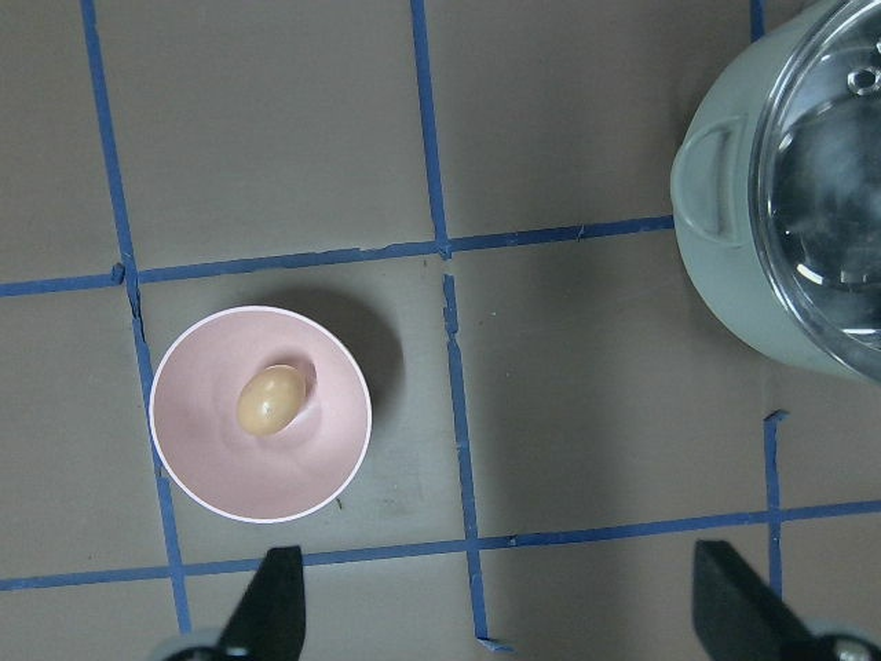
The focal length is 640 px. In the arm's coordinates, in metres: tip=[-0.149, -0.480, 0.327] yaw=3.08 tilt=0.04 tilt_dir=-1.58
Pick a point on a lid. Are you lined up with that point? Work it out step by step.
Lid: pixel (815, 203)
Where the gripper would land: (464, 374)
Offset right in the picture ≈ 0.242 m
Offset up in the picture ≈ 0.119 m
Picture right, in the arm's axes = (cos(yaw), sin(yaw)) = (cos(3.08), sin(3.08)) = (-0.998, 0.062)
Picture up, in the arm's axes = (-sin(yaw), cos(yaw)) = (-0.062, -0.998)
Move = offset right × picture right + offset up × picture up = 0.242 × (-0.998, 0.062) + 0.119 × (-0.062, -0.998) = (-0.249, -0.104) m
New position = tip + move = (-0.149, -0.480) + (-0.249, -0.104) = (-0.398, -0.584) m
Length of the move = √((-0.249)² + (-0.104)²) = 0.270 m
Lined up (within 0.02 m)? 0.270 ≥ 0.02, so no
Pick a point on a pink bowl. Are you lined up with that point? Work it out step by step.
Pink bowl: pixel (277, 478)
Where the gripper would land: (464, 374)
Offset right in the picture ≈ -0.140 m
Offset up in the picture ≈ -0.069 m
Picture right, in the arm's axes = (cos(yaw), sin(yaw)) = (cos(3.08), sin(3.08)) = (-0.998, 0.062)
Picture up, in the arm's axes = (-sin(yaw), cos(yaw)) = (-0.062, -0.998)
Move = offset right × picture right + offset up × picture up = -0.140 × (-0.998, 0.062) + (-0.069) × (-0.062, -0.998) = (0.144, 0.060) m
New position = tip + move = (-0.149, -0.480) + (0.144, 0.060) = (-0.005, -0.420) m
Length of the move = √(0.144² + 0.060²) = 0.156 m
Lined up (within 0.02 m)? 0.156 ≥ 0.02, so no
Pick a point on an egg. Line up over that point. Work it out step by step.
Egg: pixel (273, 395)
Where the gripper would land: (464, 374)
Offset right in the picture ≈ -0.139 m
Offset up in the picture ≈ -0.008 m
Picture right, in the arm's axes = (cos(yaw), sin(yaw)) = (cos(3.08), sin(3.08)) = (-0.998, 0.062)
Picture up, in the arm's axes = (-sin(yaw), cos(yaw)) = (-0.062, -0.998)
Move = offset right × picture right + offset up × picture up = -0.139 × (-0.998, 0.062) + (-0.008) × (-0.062, -0.998) = (0.139, -0.001) m
New position = tip + move = (-0.149, -0.480) + (0.139, -0.001) = (-0.010, -0.481) m
Length of the move = √(0.139² + (-0.001)²) = 0.139 m
Lined up before the move (within 0.02 m)? 0.139 ≥ 0.02, so no
